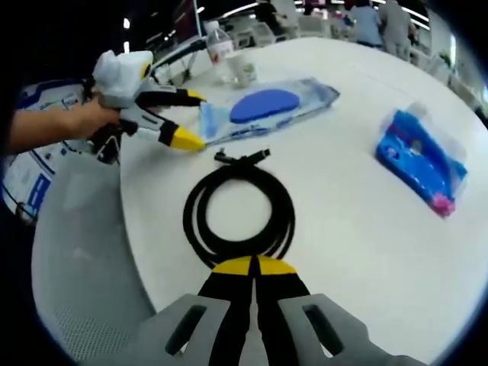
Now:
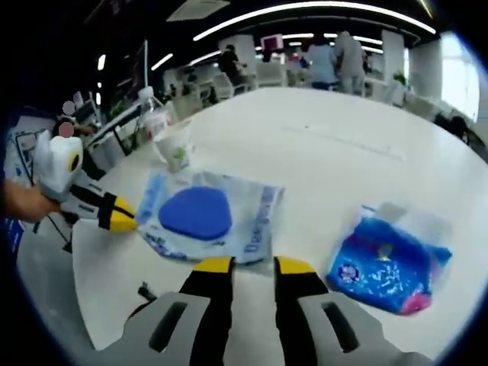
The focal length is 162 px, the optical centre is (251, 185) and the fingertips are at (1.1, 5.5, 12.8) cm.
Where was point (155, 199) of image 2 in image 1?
[225, 107]
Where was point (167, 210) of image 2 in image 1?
[240, 106]
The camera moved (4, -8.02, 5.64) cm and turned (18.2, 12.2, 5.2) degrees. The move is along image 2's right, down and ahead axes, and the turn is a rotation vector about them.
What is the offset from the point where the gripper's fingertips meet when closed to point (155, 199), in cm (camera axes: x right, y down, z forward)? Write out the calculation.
Same point in image 1: (225, 107)
Lens distortion: too large to triangulate
Depth by eye ≈ 22.4 cm
Right of the camera ≈ -15.1 cm
Down from the camera ≈ 2.1 cm
From the fingertips = (right, down, depth) - fingertips = (-15.1, 2.1, 22.4) - (1.1, 5.5, 12.8) = (-16.2, -3.4, 9.6) cm
If I closed now, would that point be between the fingertips? no
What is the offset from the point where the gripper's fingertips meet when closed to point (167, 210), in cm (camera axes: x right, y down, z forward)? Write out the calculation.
Same point in image 1: (240, 106)
Lens distortion: too large to triangulate
Depth by eye ≈ 20.4 cm
Right of the camera ≈ -11.8 cm
Down from the camera ≈ 3.4 cm
From the fingertips = (right, down, depth) - fingertips = (-11.8, 3.4, 20.4) - (1.1, 5.5, 12.8) = (-12.9, -2.1, 7.6) cm
If I closed now, would that point be between the fingertips? no
